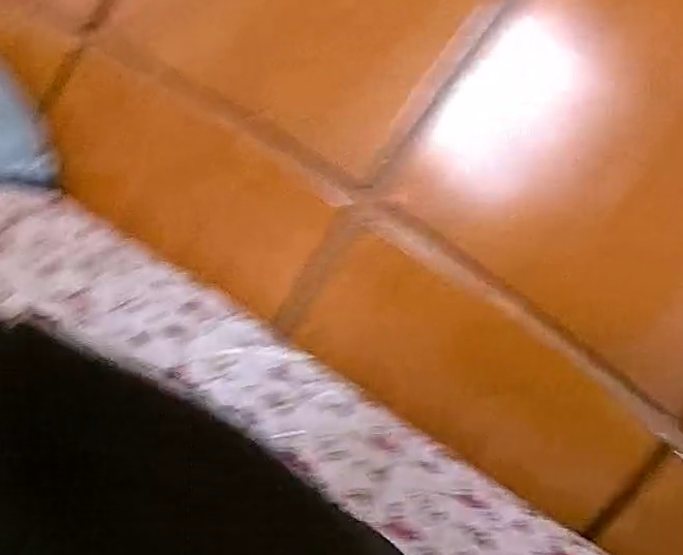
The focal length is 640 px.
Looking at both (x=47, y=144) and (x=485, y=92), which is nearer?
(x=485, y=92)

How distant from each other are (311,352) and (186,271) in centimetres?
16.3

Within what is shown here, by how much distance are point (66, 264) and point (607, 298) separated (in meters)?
0.495

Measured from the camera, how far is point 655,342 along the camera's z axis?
1.907 feet

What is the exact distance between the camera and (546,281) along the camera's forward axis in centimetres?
60.1

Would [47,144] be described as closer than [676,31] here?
No

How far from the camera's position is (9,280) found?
0.414 metres

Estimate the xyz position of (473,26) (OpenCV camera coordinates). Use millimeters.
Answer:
(123, -256, 590)

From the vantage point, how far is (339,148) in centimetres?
63.0

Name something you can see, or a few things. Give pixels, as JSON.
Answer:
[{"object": "pants", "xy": [76, 497]}]

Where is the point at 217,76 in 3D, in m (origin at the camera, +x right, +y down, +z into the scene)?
(-0.132, -0.218, 0.648)

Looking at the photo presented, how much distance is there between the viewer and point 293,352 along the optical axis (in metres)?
0.596

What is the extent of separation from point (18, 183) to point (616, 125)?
0.587 metres

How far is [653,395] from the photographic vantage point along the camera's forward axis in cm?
58.6

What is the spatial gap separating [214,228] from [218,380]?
0.794 feet

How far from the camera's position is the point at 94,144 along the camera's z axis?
2.239ft

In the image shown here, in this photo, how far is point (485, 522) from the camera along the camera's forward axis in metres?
0.486
